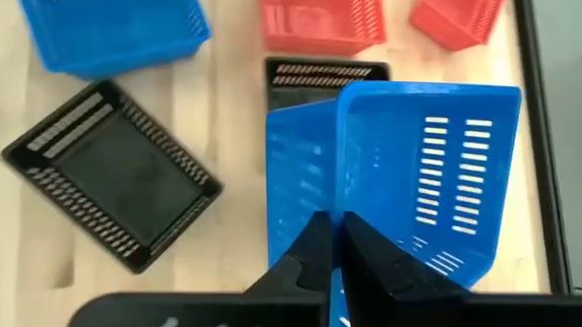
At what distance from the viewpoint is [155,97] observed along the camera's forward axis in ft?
1.207

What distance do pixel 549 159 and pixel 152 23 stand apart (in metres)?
0.586

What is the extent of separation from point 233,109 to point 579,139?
2.009m

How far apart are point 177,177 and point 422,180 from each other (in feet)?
0.835

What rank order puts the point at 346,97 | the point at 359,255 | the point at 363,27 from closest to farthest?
the point at 359,255
the point at 346,97
the point at 363,27

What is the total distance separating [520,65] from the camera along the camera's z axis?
1.706 ft

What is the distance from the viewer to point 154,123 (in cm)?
31.9

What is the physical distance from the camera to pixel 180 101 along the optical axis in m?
0.375

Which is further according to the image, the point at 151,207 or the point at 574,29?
the point at 574,29

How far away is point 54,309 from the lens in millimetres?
319

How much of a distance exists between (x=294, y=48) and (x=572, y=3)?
220.1 centimetres

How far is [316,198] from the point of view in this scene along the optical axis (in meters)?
0.111

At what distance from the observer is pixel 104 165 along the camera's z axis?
1.131 ft

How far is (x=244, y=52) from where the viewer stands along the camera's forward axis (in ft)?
1.318

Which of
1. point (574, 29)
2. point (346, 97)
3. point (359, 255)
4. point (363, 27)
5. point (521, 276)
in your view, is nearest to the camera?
point (359, 255)

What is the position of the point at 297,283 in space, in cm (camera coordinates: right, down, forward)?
(0.1, 2.2, 6.1)

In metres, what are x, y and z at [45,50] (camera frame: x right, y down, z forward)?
(-0.216, -0.100, 0.300)

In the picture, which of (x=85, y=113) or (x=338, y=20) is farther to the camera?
(x=338, y=20)

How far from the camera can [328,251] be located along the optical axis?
2.96 inches

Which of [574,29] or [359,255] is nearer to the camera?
[359,255]

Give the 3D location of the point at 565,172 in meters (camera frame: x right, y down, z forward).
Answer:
(1.375, 0.043, 1.595)

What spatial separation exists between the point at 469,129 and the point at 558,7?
2.196 metres

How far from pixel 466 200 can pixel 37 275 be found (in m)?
0.380
